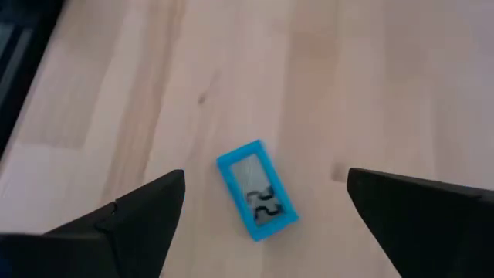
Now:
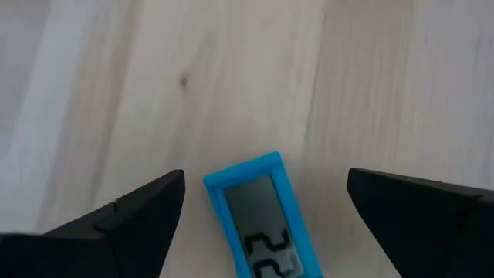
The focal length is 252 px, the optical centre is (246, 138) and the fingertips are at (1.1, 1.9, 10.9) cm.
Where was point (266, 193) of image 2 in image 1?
[255, 165]
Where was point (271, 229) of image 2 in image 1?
[260, 187]
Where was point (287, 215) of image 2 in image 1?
[270, 178]
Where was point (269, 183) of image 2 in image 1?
[256, 159]
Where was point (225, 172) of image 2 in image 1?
[229, 154]
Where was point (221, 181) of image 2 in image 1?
[227, 160]
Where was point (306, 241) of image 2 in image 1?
[283, 193]
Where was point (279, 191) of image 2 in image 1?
[263, 163]
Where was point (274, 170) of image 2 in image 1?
[258, 151]
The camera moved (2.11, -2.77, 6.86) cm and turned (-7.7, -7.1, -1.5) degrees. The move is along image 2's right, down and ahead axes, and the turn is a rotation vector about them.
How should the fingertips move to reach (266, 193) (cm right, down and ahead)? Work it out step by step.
Match in image 1: (255, 165)
Lens distortion: small
Corrected for the turn = (255, 165) rotated by (7.7, 7.1, 1.5) degrees = (286, 132)
Disparity in y = 132 - 193 = -61 px
Pixels from centre = 132 - 138 = -6 px
Depth = (focal length · move down - pixels from centre · move ahead) / disparity = (252 · (-2.77) - (-6) · 6.86) / (-61) = (-698.04 - (-41.16)) / (-61) = -656.88 / (-61) = 10.8 cm
Right of the camera = (x - centre x) · depth / focal length = (266 - 246) · 10.8 / 252 = 0.9 cm
Down from the camera = (y - centre y) · depth / focal length = (193 - 138) · 10.8 / 252 = 2.4 cm
Offset = (right, down, depth) - fingertips = (0.9, 2.4, 10.8) - (1.1, 1.9, 10.9) = (-0.2, 0.5, -0.1) cm
Would closing now pinch that exact spot? yes
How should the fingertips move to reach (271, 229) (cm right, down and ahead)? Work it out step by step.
Match in image 1: (260, 187)
Lens distortion: small
Corrected for the turn = (260, 187) rotated by (7.7, 7.1, 1.5) degrees = (290, 154)
Disparity in y = 154 - 229 = -75 px
Pixels from centre = 154 - 138 = 16 px
Depth = (focal length · move down - pixels from centre · move ahead) / disparity = (252 · (-2.77) - 16 · 6.86) / (-75) = (-698.04 - 109.76) / (-75) = -807.8 / (-75) = 10.8 cm
Right of the camera = (x - centre x) · depth / focal length = (271 - 246) · 10.8 / 252 = 1.1 cm
Down from the camera = (y - centre y) · depth / focal length = (229 - 138) · 10.8 / 252 = 3.9 cm
Offset = (right, down, depth) - fingertips = (1.1, 3.9, 10.8) - (1.1, 1.9, 10.9) = (0.0, 2.0, -0.1) cm
Would closing now pinch that exact spot? no
